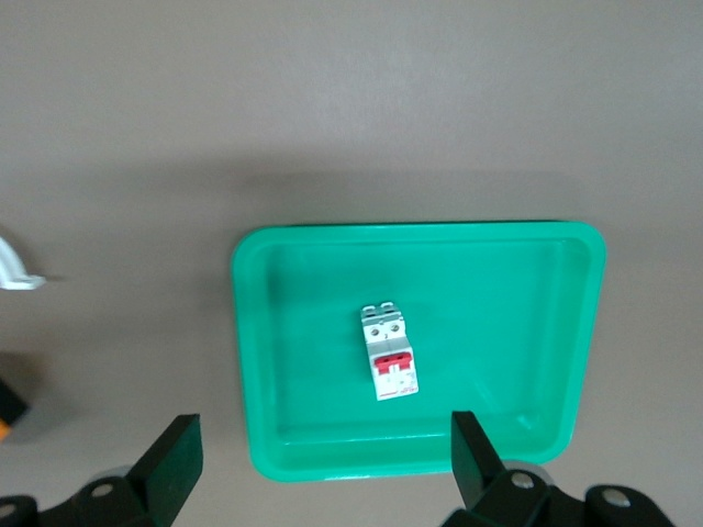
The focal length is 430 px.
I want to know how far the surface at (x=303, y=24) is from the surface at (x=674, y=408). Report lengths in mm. About 555 millimetres
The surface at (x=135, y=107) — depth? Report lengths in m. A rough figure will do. About 0.33 metres
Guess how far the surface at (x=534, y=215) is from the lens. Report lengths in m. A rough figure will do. About 0.39 metres
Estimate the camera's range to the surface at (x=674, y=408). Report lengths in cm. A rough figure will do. About 48 centimetres
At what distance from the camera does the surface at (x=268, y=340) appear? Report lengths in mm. About 405 millimetres
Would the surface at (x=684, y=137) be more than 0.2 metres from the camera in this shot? Yes
